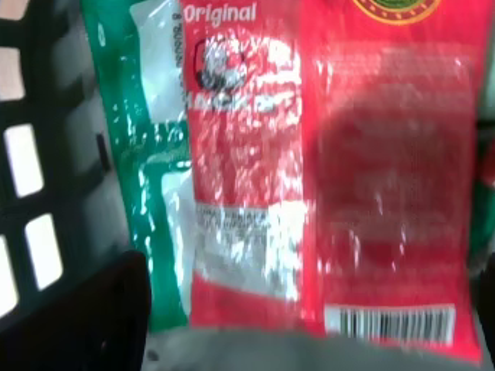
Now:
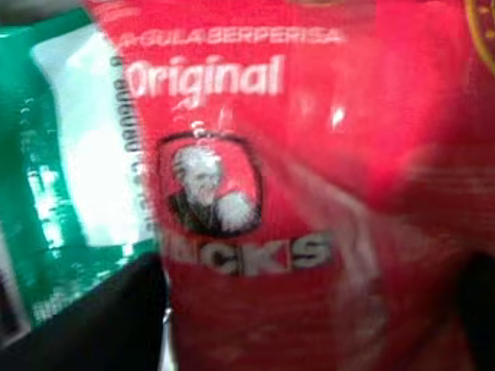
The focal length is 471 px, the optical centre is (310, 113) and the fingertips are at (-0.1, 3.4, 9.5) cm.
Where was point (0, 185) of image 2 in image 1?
[106, 86]
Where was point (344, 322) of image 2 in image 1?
[284, 140]
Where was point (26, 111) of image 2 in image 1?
[124, 43]
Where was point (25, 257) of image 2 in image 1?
[116, 128]
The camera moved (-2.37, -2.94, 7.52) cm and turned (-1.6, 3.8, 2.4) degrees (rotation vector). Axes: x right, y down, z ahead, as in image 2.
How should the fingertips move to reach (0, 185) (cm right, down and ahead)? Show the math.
Same point in image 1: (106, 86)
Lens distortion: small
Corrected for the turn = (106, 86) rotated by (1.6, -3.8, -2.4) degrees = (66, 81)
Shift in y = 81 - 185 = -104 px
Pixels from centre = 81 - 113 = -32 px
Depth = (focal length × move down - pixels from centre × move ahead) / shift = (471 × (-2.94) - (-32) × 7.52) / (-104) = (-1384.74 - (-240.64)) / (-104) = -1144.1 / (-104) = 11.0 cm
Right of the camera = (x - centre x) × depth / focal length = (0 - 310) × 11.0 / 471 = -7.2 cm
Down from the camera = (y - centre y) × depth / focal length = (185 - 113) × 11.0 / 471 = 1.7 cm
From the fingertips = (right, down, depth) - fingertips = (-7.2, 1.7, 11.0) - (-0.1, 3.4, 9.5) = (-7.1, -1.7, 1.5) cm
Would the fingertips close on that exact spot? no
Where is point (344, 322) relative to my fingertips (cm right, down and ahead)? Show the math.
Same point in image 1: (284, 140)
Lens distortion: small
Corrected for the turn = (284, 140) rotated by (1.6, -3.8, -2.4) degrees = (253, 129)
Shift in y = 129 - 322 = -193 px
Pixels from centre = 129 - 113 = 16 px
Depth = (focal length × move down - pixels from centre × move ahead) / shift = (471 × (-2.94) - 16 × 7.52) / (-193) = (-1384.74 - 120.32) / (-193) = -1505.06 / (-193) = 7.8 cm
Right of the camera = (x - centre x) × depth / focal length = (344 - 310) × 7.8 / 471 = 0.6 cm
Down from the camera = (y - centre y) × depth / focal length = (322 - 113) × 7.8 / 471 = 3.5 cm
From the fingertips = (right, down, depth) - fingertips = (0.6, 3.5, 7.8) - (-0.1, 3.4, 9.5) = (0.7, 0.1, -1.7) cm
Would the fingertips close on that exact spot? yes
